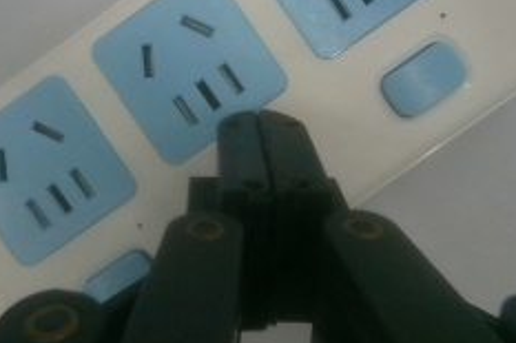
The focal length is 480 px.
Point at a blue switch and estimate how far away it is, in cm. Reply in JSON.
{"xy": [424, 80], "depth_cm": 10.8}
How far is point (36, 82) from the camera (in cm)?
11.1
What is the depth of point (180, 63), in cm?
11.0
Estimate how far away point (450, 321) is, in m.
0.052
